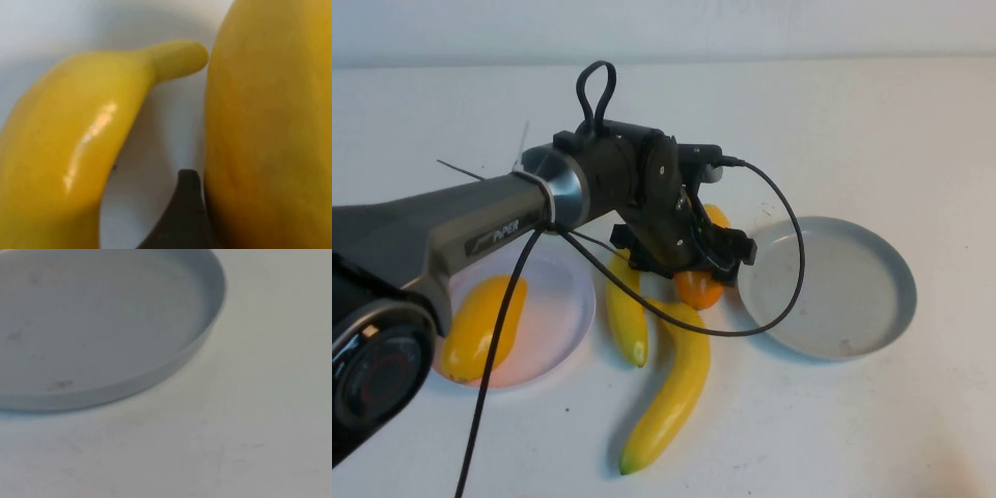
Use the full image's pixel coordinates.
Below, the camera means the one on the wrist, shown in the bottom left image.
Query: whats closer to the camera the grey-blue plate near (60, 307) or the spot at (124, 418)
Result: The spot at (124, 418)
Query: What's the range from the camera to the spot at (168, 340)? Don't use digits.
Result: Thirty-seven centimetres
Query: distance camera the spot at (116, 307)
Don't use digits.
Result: Thirty-nine centimetres
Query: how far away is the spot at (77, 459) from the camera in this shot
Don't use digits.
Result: Thirty-one centimetres
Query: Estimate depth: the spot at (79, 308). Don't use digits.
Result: Thirty-nine centimetres
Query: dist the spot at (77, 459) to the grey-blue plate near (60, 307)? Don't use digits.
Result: Twelve centimetres
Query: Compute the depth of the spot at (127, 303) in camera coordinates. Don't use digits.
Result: Forty centimetres
